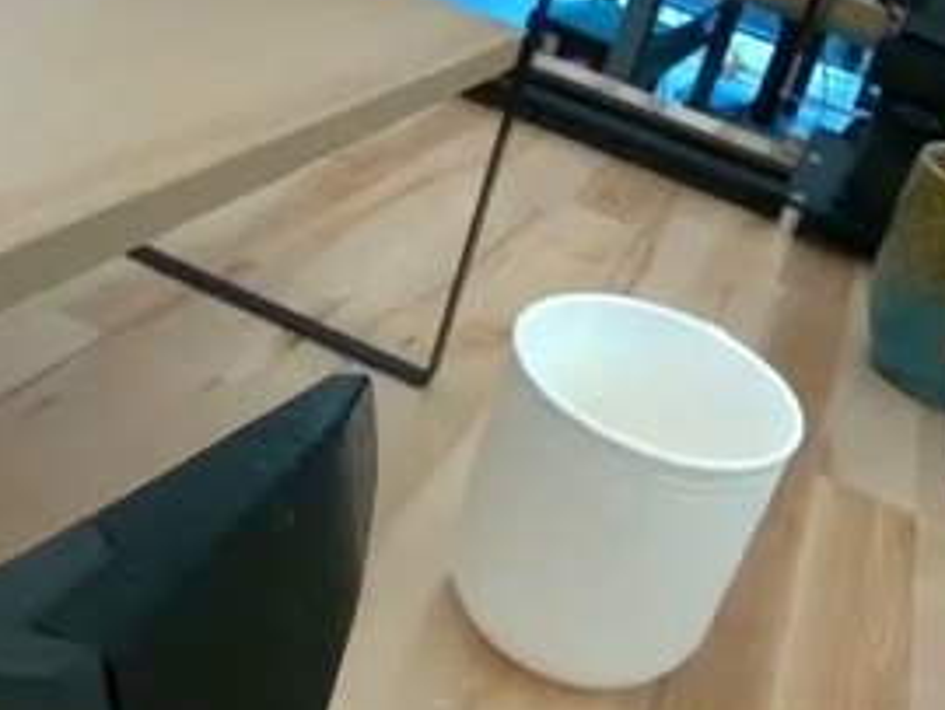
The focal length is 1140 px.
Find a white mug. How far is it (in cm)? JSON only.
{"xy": [628, 526], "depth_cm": 29.7}
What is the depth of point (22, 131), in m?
0.216
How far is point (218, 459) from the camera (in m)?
0.085
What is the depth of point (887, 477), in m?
0.503
